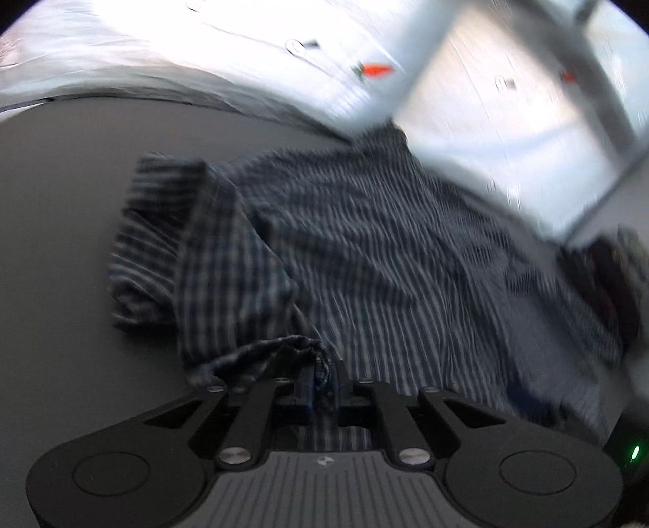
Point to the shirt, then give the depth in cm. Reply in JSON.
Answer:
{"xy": [365, 243], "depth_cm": 29.5}

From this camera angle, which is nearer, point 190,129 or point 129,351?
point 129,351

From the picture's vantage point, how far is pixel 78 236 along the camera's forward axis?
0.18 metres

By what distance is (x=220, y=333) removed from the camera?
0.15 metres

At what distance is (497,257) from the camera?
0.43 metres

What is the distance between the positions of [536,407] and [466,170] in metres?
0.58

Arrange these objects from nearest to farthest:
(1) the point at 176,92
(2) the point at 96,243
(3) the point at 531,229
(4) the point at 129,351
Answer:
(4) the point at 129,351, (2) the point at 96,243, (1) the point at 176,92, (3) the point at 531,229

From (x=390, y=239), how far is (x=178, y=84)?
472 millimetres

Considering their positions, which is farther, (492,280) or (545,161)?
(545,161)

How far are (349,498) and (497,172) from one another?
81.8cm

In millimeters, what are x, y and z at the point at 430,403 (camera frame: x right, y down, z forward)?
(33, 42, 81)

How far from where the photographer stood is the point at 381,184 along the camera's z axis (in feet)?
1.42

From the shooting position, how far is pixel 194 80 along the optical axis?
0.45 metres

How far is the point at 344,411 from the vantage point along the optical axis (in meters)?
0.09

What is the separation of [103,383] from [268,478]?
0.13m

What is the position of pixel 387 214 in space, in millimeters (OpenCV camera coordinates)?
(74, -59, 351)

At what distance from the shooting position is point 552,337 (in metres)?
0.38

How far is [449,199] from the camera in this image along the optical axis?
1.736 feet
